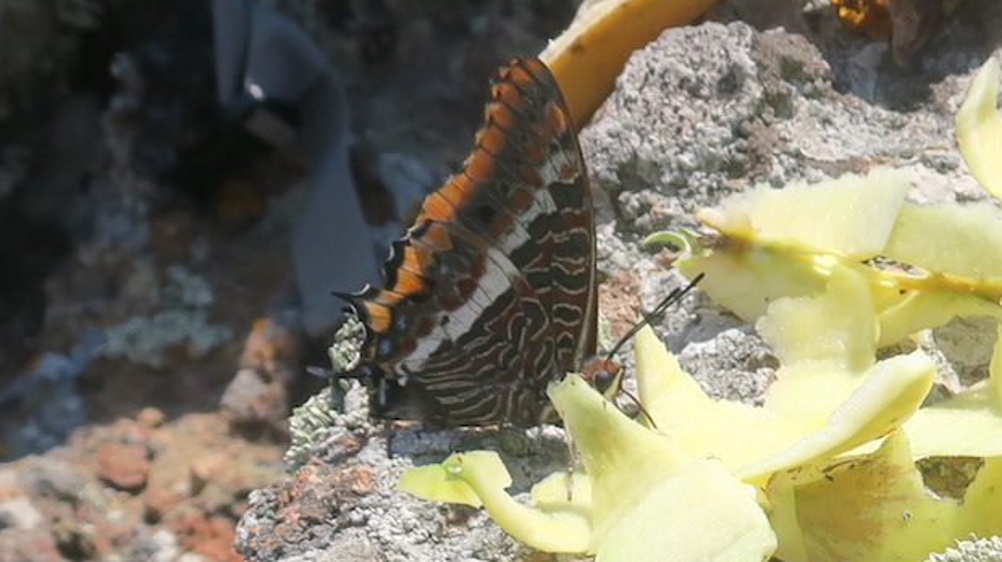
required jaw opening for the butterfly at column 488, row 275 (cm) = 3.5
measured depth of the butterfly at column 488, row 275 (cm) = 27.6
